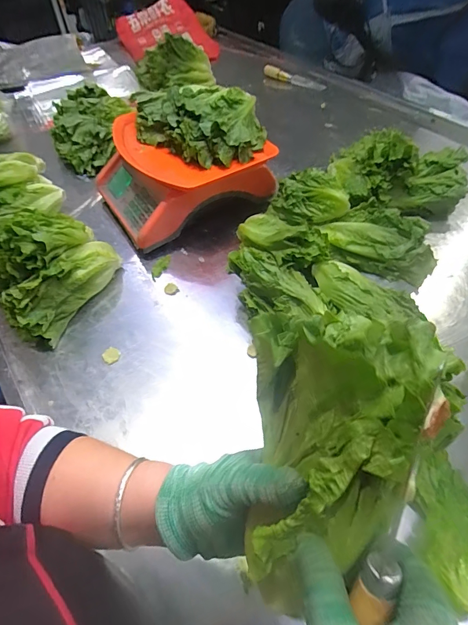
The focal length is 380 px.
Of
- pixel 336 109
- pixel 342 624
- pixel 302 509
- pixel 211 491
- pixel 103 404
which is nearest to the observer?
pixel 342 624

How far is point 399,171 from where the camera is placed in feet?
2.144

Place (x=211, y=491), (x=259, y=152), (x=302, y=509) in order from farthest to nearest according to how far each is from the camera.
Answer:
(x=259, y=152), (x=211, y=491), (x=302, y=509)

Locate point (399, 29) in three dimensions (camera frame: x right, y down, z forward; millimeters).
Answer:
(538, -916, 1235)

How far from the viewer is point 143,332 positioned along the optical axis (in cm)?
58.8

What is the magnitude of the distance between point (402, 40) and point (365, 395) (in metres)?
1.498

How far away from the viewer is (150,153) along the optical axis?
720 millimetres

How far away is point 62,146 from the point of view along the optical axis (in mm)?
869

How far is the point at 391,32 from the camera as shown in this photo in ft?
4.060

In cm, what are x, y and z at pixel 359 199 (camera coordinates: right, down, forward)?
(21.7, -19.5, 65.7)

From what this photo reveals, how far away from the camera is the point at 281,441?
244 mm

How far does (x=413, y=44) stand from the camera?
4.202 ft

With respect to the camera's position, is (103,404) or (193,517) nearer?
(193,517)

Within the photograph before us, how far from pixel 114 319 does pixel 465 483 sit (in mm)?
521

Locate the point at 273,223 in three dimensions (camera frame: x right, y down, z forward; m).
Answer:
(0.067, -0.151, 0.647)

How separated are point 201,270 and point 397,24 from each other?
115.9 centimetres

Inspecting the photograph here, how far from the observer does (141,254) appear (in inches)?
27.08

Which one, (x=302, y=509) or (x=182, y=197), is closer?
(x=302, y=509)

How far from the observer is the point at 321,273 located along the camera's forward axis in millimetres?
574

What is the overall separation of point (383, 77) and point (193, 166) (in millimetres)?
1117

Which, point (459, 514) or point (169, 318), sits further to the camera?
point (169, 318)

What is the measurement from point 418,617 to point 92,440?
0.249 metres

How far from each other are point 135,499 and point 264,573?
0.341 feet
